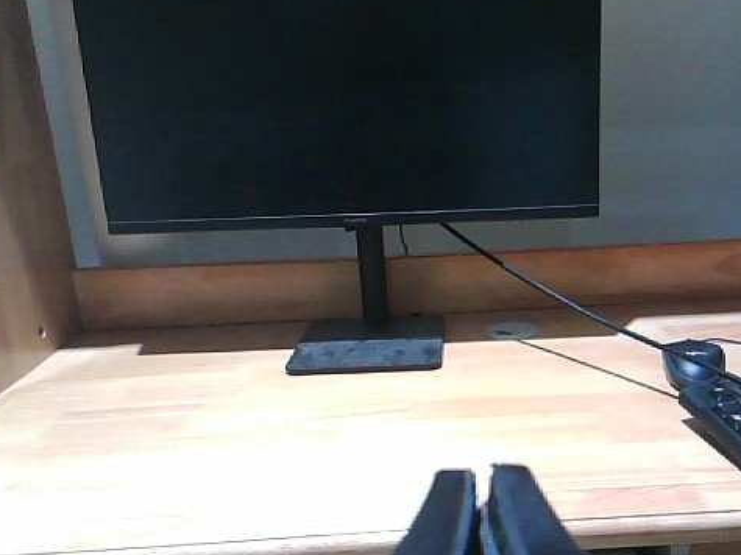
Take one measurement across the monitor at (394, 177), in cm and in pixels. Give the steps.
Actual size: about 54.7 cm
Opposite edges: (100, 177), (598, 177)
Size in the image = 598 - 100 = 498 px
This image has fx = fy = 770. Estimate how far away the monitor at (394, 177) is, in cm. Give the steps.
Distance from the camera = focal length * actual size / size in the image = 770 * 54.7 / 498 = 84.6 cm
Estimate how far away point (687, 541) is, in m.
0.58
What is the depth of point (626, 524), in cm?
57.2
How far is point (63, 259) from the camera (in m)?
1.00
